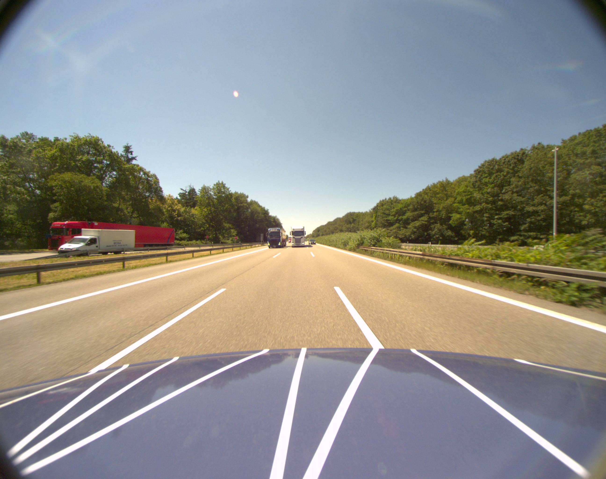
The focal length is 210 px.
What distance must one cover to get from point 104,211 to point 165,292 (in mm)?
38877

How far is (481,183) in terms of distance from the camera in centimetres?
4920

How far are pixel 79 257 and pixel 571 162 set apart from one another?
71450mm

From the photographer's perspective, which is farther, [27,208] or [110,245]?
[27,208]

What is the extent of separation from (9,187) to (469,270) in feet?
146

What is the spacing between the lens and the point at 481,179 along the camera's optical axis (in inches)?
1931

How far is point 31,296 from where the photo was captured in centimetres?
696

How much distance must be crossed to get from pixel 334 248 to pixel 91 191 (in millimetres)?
38349

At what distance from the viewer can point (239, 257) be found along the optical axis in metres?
20.1

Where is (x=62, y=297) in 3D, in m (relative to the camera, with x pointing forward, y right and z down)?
(6.68, -7.60, 1.75)

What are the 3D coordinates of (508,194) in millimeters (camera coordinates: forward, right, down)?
(42230, 40503, -9448)

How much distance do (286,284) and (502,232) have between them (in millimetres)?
61972

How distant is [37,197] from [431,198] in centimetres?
8758

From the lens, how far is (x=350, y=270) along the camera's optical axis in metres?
10.7

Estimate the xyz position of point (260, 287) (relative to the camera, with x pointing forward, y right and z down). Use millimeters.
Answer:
(7439, -1523, 1602)

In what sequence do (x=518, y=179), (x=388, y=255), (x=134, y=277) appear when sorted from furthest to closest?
(x=518, y=179) → (x=388, y=255) → (x=134, y=277)

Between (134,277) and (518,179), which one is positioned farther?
(518,179)

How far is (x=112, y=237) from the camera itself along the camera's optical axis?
79.0ft

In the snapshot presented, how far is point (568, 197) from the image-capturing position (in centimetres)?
3635

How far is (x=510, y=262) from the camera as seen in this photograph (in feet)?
22.2

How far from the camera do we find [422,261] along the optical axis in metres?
11.3

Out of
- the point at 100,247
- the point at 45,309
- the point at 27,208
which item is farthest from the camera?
the point at 27,208

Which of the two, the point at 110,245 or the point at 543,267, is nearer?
the point at 543,267
